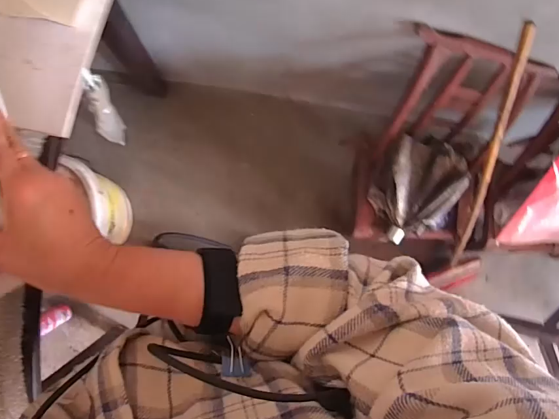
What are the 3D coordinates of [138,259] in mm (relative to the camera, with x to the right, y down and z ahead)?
(-93, 35, 255)

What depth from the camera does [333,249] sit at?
28.7 cm

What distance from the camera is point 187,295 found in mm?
256

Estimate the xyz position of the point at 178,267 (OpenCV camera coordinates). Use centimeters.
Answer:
(-6.7, 4.0, 26.4)

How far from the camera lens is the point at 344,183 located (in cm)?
130.2

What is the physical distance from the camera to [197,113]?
1.302 metres

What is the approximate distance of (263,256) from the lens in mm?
280

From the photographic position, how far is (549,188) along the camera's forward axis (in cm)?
83.2

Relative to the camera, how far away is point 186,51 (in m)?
1.057

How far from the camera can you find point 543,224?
955 millimetres

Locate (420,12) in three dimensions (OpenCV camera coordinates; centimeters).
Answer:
(26.1, -35.6, 64.5)

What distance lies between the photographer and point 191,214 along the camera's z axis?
1.300 metres
